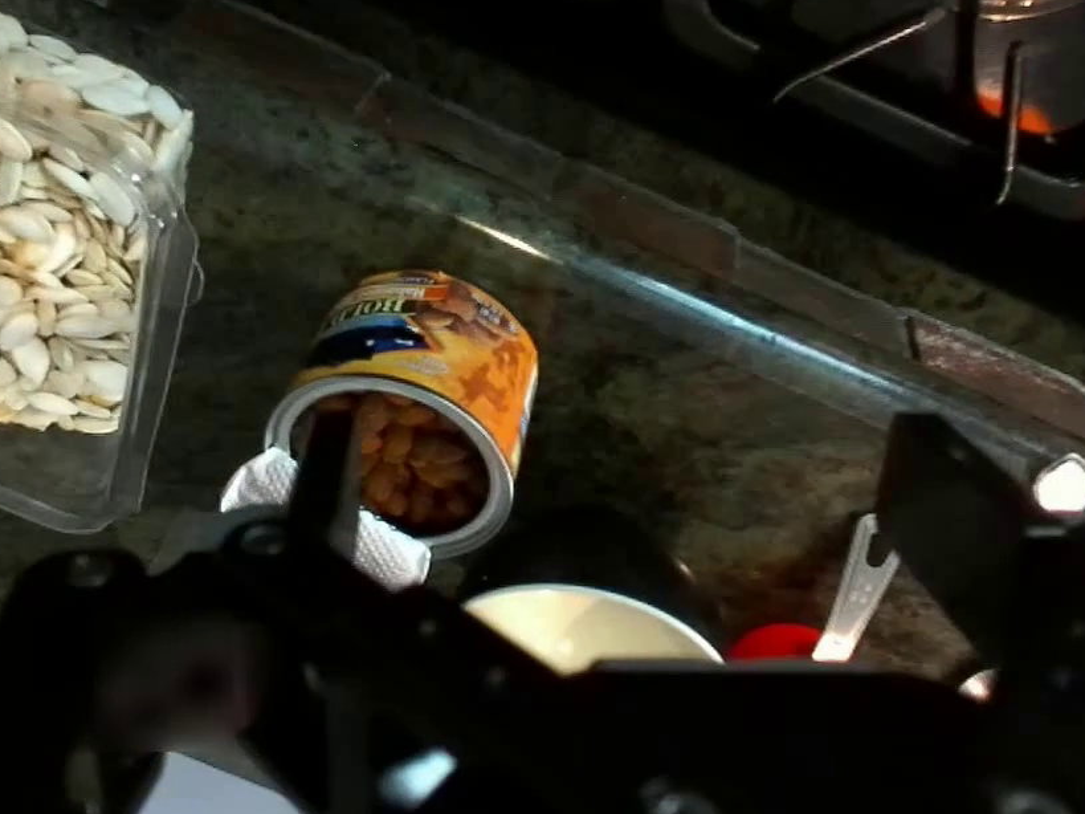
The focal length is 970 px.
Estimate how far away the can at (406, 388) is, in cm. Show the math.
Physical size ≈ 8.1 cm
Edges: (318, 331), (520, 462)
Apparent size = √((520 − 318)² + (462 − 331)²) = 241 px
Depth = focal length × physical size ÷ apparent size = 970 × 8.1 ÷ 241 = 32.6 cm
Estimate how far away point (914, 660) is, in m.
0.42
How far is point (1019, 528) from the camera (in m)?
0.12
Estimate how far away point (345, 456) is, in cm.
14.0
